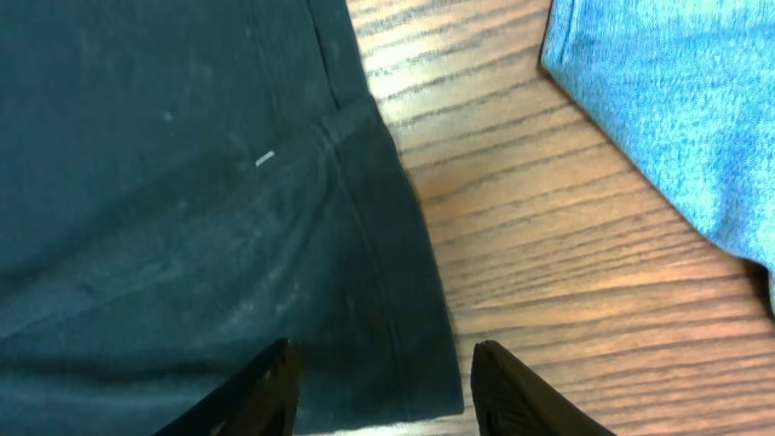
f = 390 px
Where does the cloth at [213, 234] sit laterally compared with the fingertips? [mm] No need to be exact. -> 69 mm to the left
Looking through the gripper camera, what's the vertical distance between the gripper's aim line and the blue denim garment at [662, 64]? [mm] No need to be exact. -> 63 mm up
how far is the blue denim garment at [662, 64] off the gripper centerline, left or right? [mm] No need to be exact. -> 92 mm to the right
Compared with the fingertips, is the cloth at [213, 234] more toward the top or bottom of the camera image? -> Top
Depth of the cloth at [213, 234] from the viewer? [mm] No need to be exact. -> Around 158 mm
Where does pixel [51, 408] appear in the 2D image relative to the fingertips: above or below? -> Below
